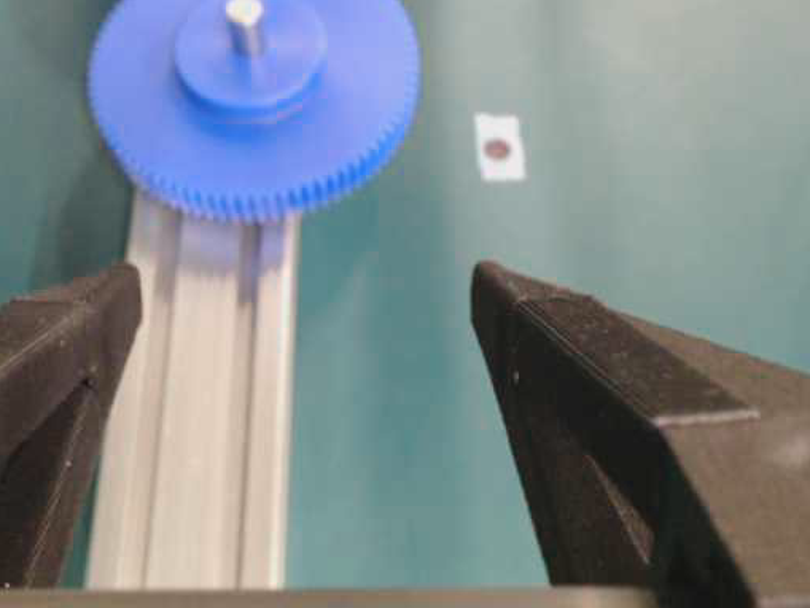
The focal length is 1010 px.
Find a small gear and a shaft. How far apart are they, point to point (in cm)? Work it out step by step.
Small gear: at (322, 93), depth ≈ 36.5 cm
Shaft: at (245, 21), depth ≈ 34.8 cm
Gap across the image ≈ 3.4 cm
Depth gap = 36.5 - 34.8 = 1.7 cm
Distance = √(gap across the image² + depth gap²) = √(3.4² + 1.7²) = 3.8 cm
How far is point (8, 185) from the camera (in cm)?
41.6
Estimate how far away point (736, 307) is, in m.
0.379
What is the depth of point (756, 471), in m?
0.089
